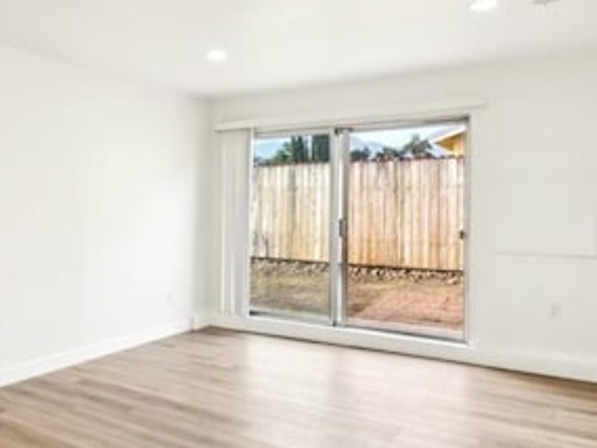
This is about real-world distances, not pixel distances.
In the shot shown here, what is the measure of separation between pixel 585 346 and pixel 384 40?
284 centimetres

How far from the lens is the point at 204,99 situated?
614 cm

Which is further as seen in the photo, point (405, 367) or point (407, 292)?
point (407, 292)

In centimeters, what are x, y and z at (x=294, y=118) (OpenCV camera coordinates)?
(-10, -109, 580)

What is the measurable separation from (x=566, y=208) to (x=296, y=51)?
247 cm

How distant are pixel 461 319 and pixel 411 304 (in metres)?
0.49

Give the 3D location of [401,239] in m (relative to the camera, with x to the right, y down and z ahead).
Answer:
(0.92, 0.15, 5.80)

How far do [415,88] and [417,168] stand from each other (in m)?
0.77

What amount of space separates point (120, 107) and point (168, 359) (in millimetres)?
2350

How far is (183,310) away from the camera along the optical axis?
5955mm

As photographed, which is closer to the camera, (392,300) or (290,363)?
(290,363)

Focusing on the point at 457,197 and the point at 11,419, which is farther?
the point at 457,197

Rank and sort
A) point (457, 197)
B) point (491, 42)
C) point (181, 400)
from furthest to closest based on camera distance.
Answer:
point (457, 197) > point (491, 42) > point (181, 400)

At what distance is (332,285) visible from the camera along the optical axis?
5843 mm

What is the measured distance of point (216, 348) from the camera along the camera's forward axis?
5267mm

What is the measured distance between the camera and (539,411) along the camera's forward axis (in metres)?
4.10

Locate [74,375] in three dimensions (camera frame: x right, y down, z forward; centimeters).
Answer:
(-179, 121, 415)

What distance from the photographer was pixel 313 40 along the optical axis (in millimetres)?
4171

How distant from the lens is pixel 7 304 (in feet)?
12.6

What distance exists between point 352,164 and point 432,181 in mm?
765

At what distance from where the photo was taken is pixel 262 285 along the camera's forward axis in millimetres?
6351

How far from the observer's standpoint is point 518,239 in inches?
200

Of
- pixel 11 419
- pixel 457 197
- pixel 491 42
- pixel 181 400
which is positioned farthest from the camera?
pixel 457 197
